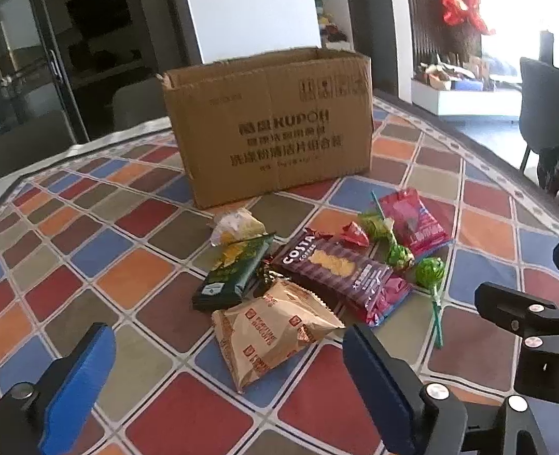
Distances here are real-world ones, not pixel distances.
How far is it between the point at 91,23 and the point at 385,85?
127.86 inches

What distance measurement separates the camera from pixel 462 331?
0.205m

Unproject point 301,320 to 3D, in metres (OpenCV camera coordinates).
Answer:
(0.015, 0.058, 0.194)

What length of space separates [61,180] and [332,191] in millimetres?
533

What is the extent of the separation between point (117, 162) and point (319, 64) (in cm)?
44.0

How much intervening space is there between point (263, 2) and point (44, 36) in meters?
1.128

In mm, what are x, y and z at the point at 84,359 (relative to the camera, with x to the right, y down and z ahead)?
(-57, 39, 76)

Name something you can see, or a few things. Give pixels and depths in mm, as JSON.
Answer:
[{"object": "tan biscuit bag", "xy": [271, 336], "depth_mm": 192}, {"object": "pink bag", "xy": [414, 219], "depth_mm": 279}, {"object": "purple Costa pack", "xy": [341, 273], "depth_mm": 236}, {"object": "dark green pack", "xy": [233, 273], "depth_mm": 247}, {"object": "small red sweet", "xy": [354, 233], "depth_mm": 278}, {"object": "yellowish bag", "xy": [238, 224], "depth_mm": 293}]

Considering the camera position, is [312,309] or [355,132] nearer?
[312,309]

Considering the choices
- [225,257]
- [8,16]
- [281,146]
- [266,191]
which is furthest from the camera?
[8,16]

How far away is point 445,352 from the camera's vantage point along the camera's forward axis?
194mm

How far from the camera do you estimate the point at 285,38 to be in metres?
1.361

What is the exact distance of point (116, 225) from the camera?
0.368m

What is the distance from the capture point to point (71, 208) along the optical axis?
1.406 feet

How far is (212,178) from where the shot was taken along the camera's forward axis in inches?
13.71

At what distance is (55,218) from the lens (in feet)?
1.344

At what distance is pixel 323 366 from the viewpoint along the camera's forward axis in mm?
202

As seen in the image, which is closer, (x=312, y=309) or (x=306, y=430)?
(x=306, y=430)
